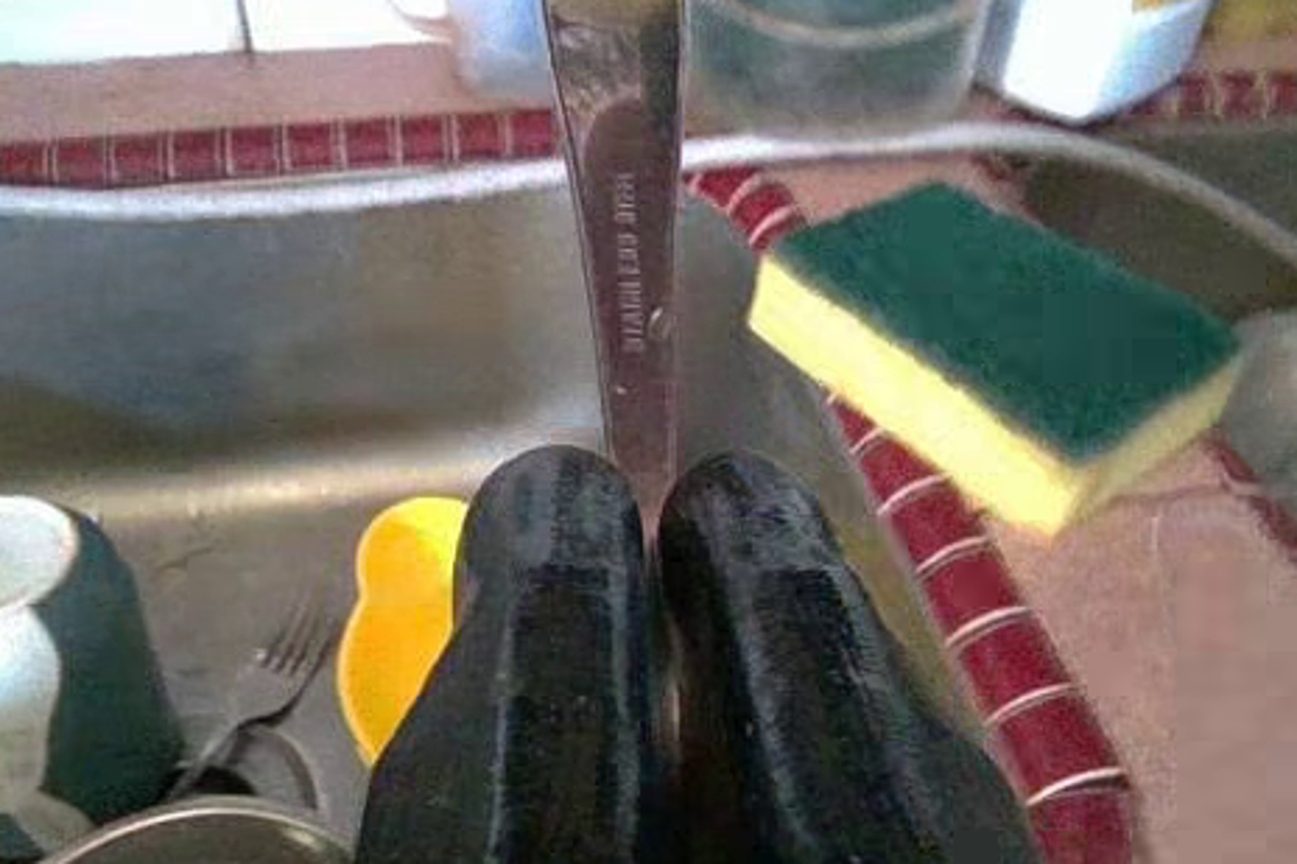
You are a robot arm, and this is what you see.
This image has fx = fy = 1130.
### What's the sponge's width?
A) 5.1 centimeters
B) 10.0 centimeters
B) 10.0 centimeters

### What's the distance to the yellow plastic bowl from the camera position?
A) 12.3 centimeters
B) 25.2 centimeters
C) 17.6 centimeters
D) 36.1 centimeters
D) 36.1 centimeters

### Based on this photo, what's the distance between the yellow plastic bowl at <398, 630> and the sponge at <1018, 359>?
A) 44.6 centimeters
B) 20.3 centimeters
B) 20.3 centimeters

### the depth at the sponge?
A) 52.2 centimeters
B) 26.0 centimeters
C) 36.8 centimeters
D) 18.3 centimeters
B) 26.0 centimeters

